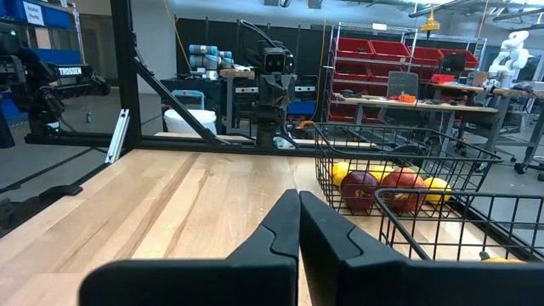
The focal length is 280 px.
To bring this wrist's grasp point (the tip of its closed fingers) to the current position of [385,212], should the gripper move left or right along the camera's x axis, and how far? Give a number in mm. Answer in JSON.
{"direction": "right", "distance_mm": 93}

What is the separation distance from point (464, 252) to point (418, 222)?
8.2cm

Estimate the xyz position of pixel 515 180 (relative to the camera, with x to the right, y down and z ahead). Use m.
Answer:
(2.686, 0.295, 3.032)

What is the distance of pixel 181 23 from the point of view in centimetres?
382.4

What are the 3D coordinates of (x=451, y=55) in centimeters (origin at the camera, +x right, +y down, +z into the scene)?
(237.9, -132.3, 365.6)

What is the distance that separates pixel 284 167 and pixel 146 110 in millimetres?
3171

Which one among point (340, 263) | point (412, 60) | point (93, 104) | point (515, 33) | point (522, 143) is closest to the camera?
point (340, 263)

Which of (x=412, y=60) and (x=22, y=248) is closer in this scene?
(x=22, y=248)

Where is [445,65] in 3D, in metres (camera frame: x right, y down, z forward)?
(2.305, -1.189, 3.668)

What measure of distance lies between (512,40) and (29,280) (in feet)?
12.850

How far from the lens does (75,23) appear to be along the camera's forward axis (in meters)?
3.665

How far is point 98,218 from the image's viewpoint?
1.382 ft

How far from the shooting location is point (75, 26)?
3668 mm

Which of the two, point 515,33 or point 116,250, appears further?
point 515,33

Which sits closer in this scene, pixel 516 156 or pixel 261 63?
pixel 261 63

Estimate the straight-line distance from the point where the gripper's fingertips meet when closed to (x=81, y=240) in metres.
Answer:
0.393

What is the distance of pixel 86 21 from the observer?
4075mm

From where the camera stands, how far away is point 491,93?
9.728 ft

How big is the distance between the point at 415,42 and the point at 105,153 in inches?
167.86

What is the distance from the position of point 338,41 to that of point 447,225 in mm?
3690

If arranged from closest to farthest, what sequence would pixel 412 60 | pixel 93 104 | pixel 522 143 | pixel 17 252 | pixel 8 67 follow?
pixel 17 252 → pixel 8 67 → pixel 522 143 → pixel 412 60 → pixel 93 104

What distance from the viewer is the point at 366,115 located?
3.507 meters

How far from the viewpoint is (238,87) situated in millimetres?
687

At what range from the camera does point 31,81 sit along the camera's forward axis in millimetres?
670

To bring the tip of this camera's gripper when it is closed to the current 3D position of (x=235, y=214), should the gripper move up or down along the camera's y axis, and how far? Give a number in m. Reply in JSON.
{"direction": "down", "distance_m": 0.083}

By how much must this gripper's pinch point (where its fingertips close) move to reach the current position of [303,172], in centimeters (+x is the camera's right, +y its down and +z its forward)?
(6.0, 2.5, 55.2)

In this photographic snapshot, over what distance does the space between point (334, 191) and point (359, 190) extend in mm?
99
